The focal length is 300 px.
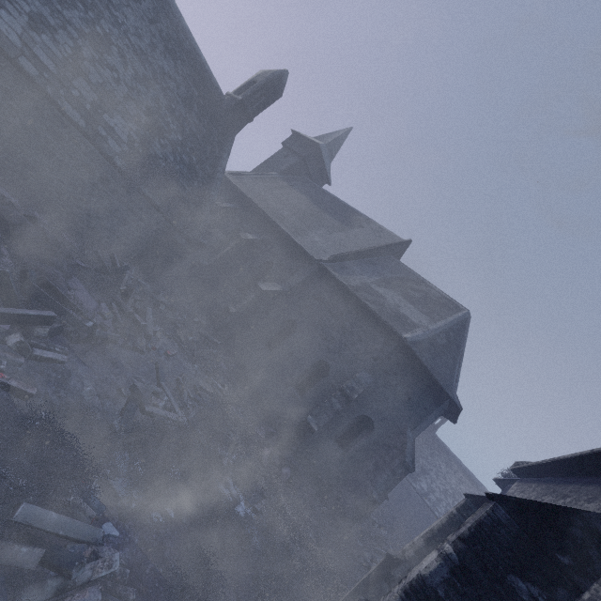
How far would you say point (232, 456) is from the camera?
8.94 metres

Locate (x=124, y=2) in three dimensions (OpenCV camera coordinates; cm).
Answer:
(-647, -1095, 1104)

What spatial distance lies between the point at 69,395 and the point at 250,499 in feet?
17.4

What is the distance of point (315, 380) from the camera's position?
13.8 meters

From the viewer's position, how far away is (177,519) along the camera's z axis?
5.82 meters

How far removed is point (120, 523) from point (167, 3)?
18.8m

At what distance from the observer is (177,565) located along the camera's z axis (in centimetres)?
490

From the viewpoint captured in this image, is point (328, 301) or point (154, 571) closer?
point (154, 571)

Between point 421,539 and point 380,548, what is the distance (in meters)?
9.92

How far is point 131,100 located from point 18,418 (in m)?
11.7

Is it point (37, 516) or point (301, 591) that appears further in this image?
point (301, 591)

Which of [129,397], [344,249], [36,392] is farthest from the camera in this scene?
[344,249]

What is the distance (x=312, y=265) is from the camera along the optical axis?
1645cm

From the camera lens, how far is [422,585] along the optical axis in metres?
4.03

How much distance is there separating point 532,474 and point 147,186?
16306 millimetres

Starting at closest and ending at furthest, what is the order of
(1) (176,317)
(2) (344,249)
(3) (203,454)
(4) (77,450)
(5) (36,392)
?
(4) (77,450), (5) (36,392), (3) (203,454), (1) (176,317), (2) (344,249)

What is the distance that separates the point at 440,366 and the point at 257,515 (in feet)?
31.7

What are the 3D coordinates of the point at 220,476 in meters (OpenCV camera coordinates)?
(-2.06, 4.52, 7.71)

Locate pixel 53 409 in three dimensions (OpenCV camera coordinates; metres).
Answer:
(-3.89, 1.72, 4.72)

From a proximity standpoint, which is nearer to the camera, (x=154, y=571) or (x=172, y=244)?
(x=154, y=571)

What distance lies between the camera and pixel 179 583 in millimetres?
4574

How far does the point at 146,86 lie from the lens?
11836mm

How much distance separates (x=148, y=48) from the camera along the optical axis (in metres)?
12.0
